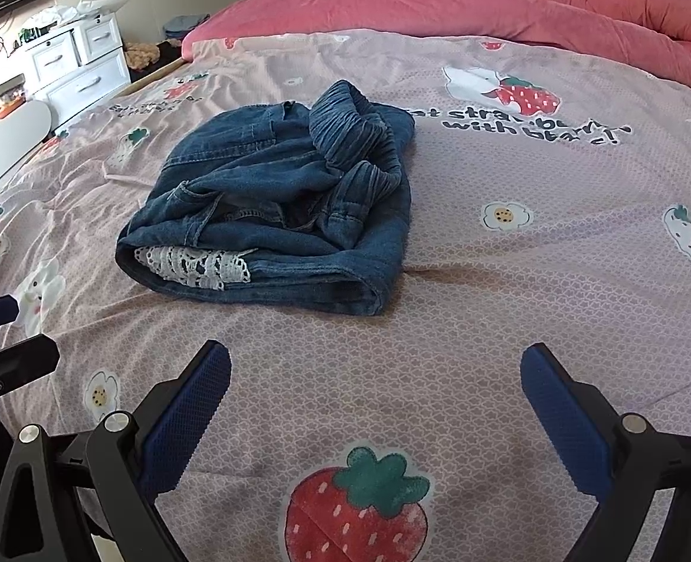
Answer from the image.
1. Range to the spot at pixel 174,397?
About 83 mm.
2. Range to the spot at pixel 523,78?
About 388 mm.
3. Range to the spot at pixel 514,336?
About 152 mm.
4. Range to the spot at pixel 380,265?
About 171 mm.
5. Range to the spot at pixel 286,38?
About 635 mm.
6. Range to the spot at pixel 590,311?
About 149 mm.
